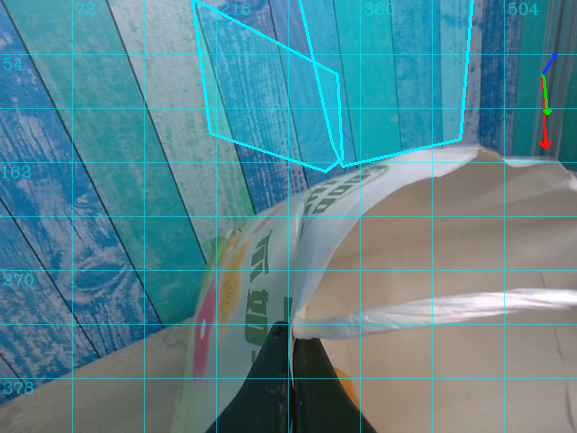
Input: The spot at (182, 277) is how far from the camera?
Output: 20.8 in.
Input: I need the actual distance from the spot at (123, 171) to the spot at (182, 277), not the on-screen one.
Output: 6.9 in.
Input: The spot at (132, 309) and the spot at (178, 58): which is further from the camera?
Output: The spot at (132, 309).
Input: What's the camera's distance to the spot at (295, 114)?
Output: 20.4 in.
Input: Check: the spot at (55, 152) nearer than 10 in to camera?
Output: No.
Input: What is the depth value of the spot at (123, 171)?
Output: 17.7 in.
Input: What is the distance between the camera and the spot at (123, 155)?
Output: 17.4 in.
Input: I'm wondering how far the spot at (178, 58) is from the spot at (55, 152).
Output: 7.2 in.
